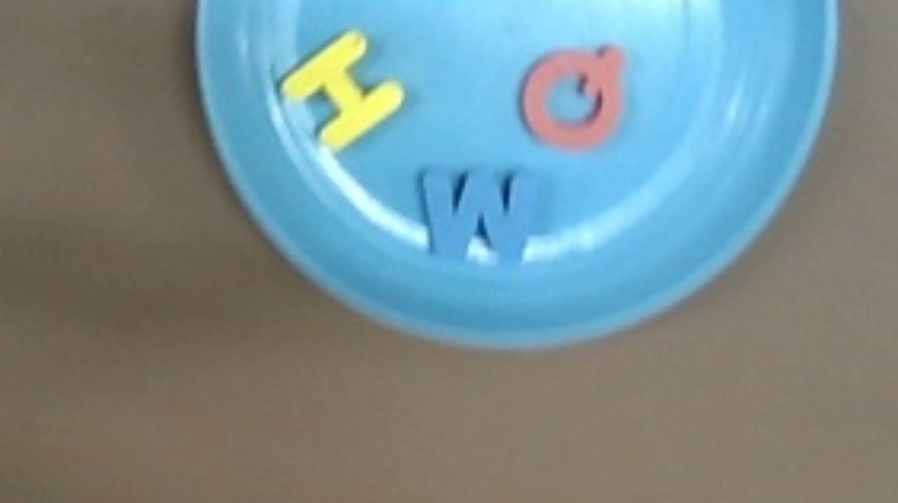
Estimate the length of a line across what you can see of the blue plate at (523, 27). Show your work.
Actual size ≈ 19.6 cm
Edge pixels: (199, 27), (835, 27)
Apparent size = 835 − 199 = 636 px
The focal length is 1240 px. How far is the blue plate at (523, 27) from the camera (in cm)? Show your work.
Distance = focal length × actual size / apparent size = 1240 × 19.6 / 636 = 38.2 cm
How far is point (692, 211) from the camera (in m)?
0.401
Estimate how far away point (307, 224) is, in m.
0.404
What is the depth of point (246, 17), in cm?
39.6
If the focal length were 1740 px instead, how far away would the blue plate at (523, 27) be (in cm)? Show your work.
Distance = focal length × actual size / apparent size = 1740 × 19.6 / 636 = 53.6 cm
